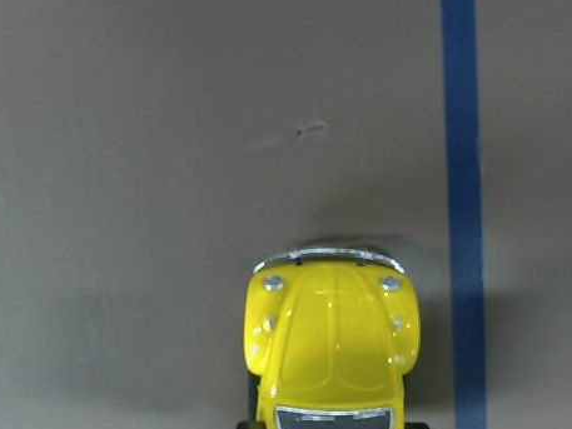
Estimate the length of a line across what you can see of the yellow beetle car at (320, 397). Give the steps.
True span ≈ 3.6 cm
Edge pixels: (257, 397), (403, 397)
Span in the image = 403 - 257 = 146 px
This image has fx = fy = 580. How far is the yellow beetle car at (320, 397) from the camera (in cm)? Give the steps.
Distance from the camera = focal length * true span / span in the image = 580 * 3.6 / 146 = 14.3 cm
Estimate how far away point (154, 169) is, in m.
0.17
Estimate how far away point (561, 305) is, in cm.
18.2
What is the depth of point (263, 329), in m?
0.15
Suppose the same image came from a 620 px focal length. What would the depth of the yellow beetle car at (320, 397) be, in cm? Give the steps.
Distance from the camera = focal length * true span / span in the image = 620 * 3.6 / 146 = 15.3 cm
